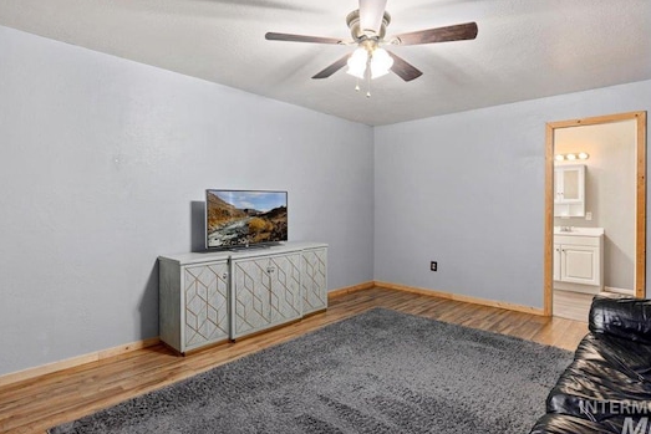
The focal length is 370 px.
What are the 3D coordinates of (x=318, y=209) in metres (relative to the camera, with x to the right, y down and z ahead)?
(-0.10, -0.11, 4.97)

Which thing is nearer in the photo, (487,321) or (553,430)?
(553,430)

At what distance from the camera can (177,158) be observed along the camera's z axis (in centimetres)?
356

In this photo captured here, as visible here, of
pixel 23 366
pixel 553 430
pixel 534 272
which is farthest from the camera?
pixel 534 272

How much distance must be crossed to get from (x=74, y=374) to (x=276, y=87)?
310cm

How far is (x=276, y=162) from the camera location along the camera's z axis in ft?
14.6

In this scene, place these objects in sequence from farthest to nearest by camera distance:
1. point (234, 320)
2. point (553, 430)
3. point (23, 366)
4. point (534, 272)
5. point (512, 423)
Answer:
point (534, 272) > point (234, 320) > point (23, 366) > point (512, 423) > point (553, 430)

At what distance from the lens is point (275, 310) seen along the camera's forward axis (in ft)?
12.6

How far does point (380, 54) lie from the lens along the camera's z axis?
2.31 meters

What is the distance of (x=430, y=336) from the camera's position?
355cm

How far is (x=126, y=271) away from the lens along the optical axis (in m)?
3.26

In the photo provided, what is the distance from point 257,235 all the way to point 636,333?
125 inches

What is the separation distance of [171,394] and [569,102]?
4.71 metres

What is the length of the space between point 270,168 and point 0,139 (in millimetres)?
2393

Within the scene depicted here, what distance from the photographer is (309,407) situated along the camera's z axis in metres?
2.35

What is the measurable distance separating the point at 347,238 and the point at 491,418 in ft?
11.1

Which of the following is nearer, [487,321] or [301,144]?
[487,321]

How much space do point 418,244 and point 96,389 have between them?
13.3ft

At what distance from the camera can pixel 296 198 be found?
4.70m

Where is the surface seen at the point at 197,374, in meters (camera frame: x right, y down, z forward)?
(-0.96, 1.19, 2.82)

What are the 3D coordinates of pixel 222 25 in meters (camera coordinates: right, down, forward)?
(-0.72, -1.34, 2.56)

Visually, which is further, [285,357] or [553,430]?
[285,357]

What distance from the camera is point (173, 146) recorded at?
353 centimetres
